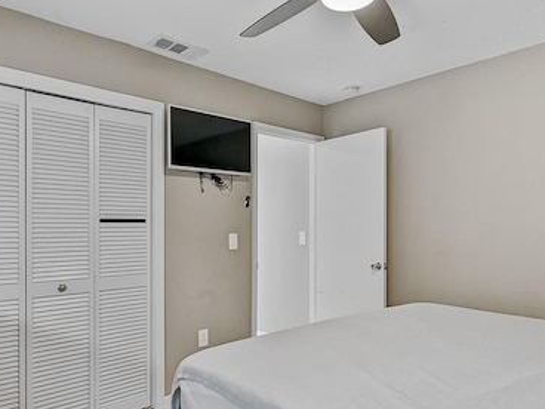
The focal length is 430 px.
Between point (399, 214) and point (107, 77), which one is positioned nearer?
point (107, 77)

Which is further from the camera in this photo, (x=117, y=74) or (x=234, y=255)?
(x=234, y=255)

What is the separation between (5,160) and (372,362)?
2.11 meters

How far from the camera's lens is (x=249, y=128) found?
348 cm

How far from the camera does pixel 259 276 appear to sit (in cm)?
464

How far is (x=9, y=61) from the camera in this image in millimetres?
2346

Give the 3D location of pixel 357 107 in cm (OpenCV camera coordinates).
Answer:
(75, -85, 388)

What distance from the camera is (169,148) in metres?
2.95

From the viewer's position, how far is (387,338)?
1.95 metres

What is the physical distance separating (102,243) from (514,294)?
270 cm

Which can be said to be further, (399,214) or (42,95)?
(399,214)

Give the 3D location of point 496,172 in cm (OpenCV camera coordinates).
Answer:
(154, -21, 300)

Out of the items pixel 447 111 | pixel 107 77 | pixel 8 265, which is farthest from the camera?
pixel 447 111

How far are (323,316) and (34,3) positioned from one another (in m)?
3.09

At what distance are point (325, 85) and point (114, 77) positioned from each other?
1.67 m

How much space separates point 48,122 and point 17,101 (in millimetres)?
180

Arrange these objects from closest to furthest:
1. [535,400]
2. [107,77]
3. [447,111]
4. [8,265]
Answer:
[535,400], [8,265], [107,77], [447,111]

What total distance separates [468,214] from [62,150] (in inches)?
107

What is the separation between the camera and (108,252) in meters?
2.67

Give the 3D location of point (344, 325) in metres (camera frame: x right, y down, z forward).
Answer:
(0.36, 0.62, 2.17)

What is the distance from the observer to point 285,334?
200 centimetres

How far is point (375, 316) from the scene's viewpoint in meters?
2.36

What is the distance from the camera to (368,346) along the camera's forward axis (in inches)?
71.7
